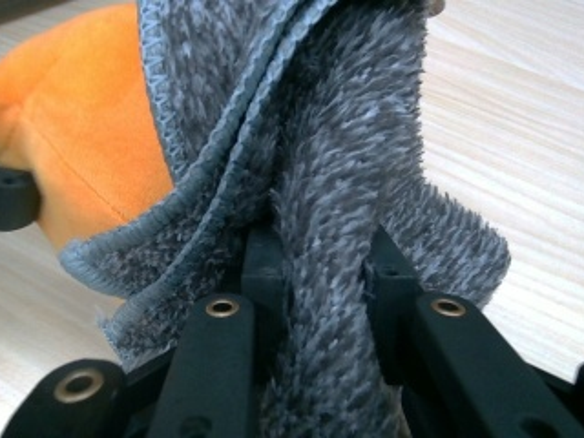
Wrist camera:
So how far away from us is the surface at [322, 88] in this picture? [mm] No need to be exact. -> 83 millimeters
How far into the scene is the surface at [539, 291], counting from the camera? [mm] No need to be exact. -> 210 millimeters
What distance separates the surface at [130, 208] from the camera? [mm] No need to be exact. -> 94 millimeters
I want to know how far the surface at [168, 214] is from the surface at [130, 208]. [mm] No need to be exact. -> 14 millimeters
